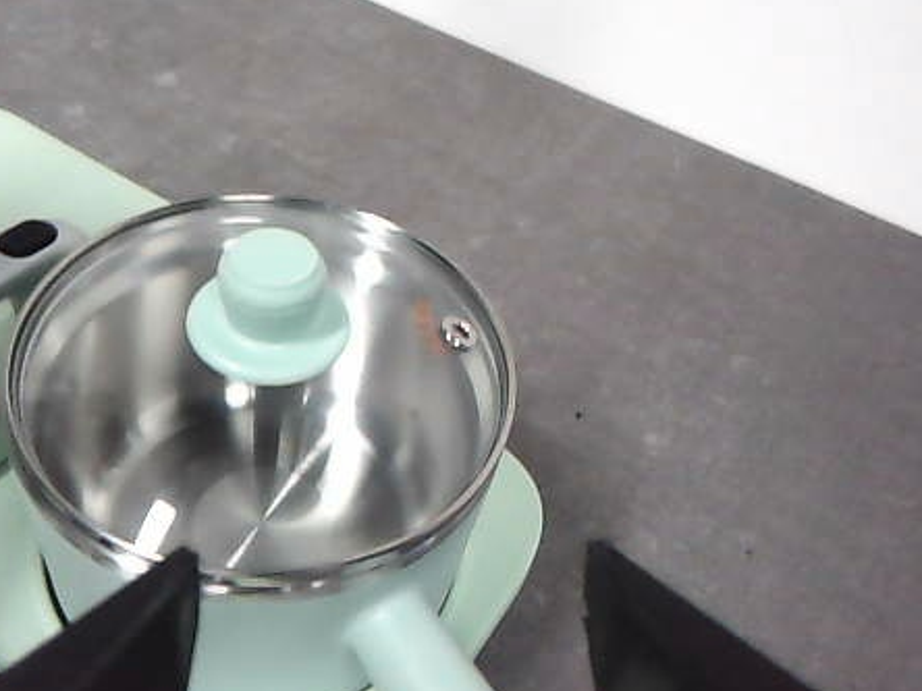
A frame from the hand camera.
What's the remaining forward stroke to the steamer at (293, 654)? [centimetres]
12.1cm
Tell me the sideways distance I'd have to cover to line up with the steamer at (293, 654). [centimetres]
2.9cm to the left
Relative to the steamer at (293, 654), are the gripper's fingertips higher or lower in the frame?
higher
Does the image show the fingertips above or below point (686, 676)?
above
